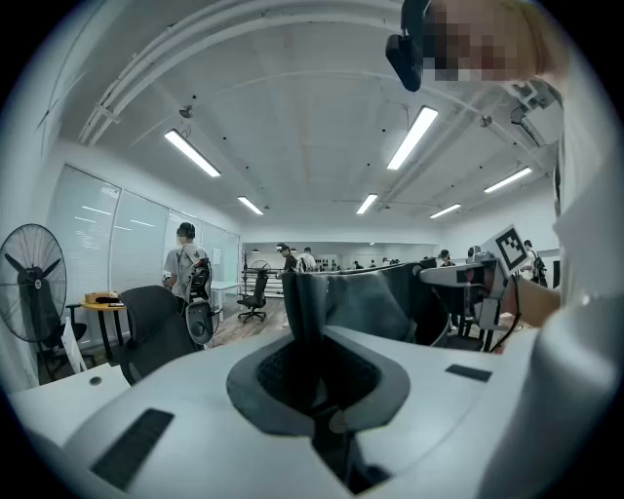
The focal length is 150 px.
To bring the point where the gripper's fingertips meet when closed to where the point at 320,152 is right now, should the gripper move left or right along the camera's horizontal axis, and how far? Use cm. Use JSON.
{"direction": "right", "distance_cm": 19.8}

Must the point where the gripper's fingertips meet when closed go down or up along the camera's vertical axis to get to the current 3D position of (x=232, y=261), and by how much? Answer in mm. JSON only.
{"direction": "down", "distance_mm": 350}

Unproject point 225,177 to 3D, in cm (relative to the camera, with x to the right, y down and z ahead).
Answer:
(-259.8, -223.3, 378.3)

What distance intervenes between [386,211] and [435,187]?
2418mm

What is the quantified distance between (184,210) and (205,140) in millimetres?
1831

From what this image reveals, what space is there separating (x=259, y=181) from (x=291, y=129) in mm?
2394

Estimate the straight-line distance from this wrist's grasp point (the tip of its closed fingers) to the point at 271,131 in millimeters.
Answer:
3776

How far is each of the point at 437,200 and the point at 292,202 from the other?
5.923m

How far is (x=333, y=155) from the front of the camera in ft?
11.130

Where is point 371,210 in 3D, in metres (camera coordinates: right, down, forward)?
(2.655, -1.862, 6.134)

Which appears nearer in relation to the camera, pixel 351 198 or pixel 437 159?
pixel 437 159

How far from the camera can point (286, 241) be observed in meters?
6.174

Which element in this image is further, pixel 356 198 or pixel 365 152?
pixel 356 198

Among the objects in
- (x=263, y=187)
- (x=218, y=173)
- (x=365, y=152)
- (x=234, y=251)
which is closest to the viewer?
(x=218, y=173)

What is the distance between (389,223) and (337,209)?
242.6 centimetres

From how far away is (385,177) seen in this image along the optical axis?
4107 millimetres

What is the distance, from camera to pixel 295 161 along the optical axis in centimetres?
364.8

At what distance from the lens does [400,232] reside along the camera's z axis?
19.804ft

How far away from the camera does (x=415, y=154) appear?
2797mm

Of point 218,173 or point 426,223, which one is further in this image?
point 426,223

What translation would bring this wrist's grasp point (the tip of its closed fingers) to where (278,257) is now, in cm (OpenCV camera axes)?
(-155.0, 22.0, 649.8)

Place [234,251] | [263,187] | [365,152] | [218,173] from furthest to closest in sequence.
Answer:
[234,251]
[263,187]
[365,152]
[218,173]

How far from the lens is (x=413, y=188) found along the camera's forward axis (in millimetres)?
4200

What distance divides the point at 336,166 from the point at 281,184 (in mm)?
2035

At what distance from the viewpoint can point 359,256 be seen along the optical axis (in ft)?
21.294

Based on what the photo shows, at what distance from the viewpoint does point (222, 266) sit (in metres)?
4.901

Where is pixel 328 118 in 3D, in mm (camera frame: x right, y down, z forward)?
(316, -2650, 2313)
